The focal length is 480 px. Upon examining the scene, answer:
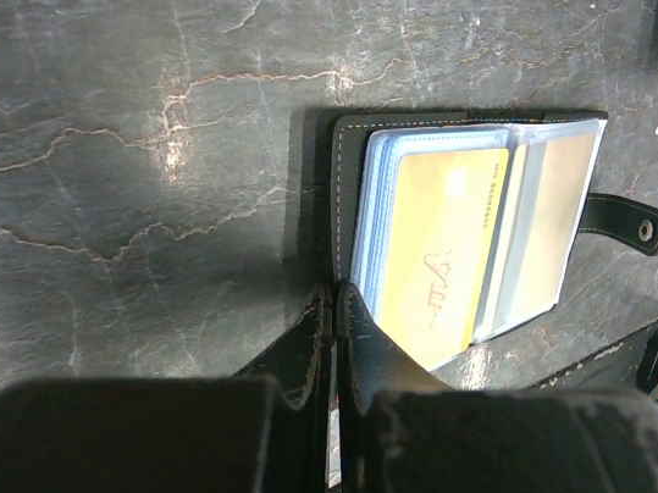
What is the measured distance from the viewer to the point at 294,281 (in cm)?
14.9

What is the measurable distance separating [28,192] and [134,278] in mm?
31

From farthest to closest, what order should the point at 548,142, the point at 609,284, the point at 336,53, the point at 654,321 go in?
1. the point at 654,321
2. the point at 609,284
3. the point at 548,142
4. the point at 336,53

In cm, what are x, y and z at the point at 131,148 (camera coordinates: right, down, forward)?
(-4.5, -2.2, 10.8)

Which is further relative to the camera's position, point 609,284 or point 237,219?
point 609,284

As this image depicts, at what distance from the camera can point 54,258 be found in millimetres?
107

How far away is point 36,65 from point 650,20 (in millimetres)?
253

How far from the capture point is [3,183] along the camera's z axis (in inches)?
3.82

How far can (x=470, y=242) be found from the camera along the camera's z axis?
0.578 feet

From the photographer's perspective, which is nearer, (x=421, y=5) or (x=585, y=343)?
(x=421, y=5)

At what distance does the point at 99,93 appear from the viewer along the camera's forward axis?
101mm

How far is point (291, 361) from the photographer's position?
0.089 meters

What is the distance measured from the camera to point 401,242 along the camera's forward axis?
0.507 feet

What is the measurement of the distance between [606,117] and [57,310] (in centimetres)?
23.3

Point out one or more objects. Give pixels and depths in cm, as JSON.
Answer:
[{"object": "card holder", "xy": [348, 186], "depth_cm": 14.1}]

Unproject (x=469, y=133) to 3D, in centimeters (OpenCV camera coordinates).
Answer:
(4.6, -3.7, 15.5)

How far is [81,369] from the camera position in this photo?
0.120 m

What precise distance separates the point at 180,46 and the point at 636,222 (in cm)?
21.5
